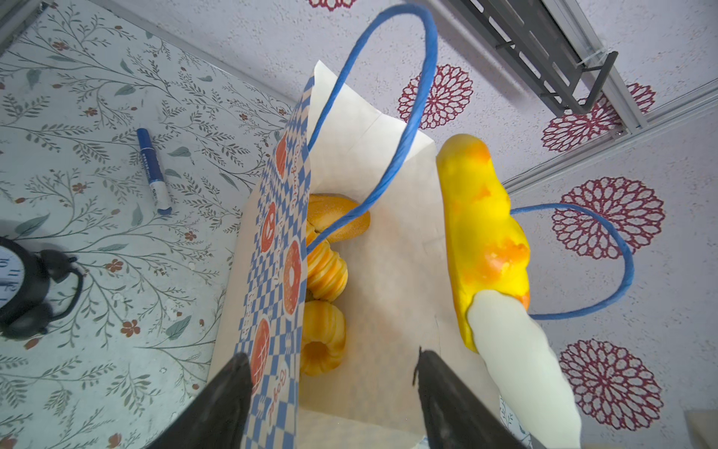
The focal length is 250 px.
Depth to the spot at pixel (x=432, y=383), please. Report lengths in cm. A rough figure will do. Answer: 8 centimeters.
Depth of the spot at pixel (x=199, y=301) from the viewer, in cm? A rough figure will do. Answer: 35 centimeters.
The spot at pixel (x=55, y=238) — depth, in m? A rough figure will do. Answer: 0.30 meters.
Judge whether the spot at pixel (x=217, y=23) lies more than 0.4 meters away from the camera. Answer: Yes.
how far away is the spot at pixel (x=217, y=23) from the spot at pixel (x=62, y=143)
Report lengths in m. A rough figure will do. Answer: 0.33 meters.
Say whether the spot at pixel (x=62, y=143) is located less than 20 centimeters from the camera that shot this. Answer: No.
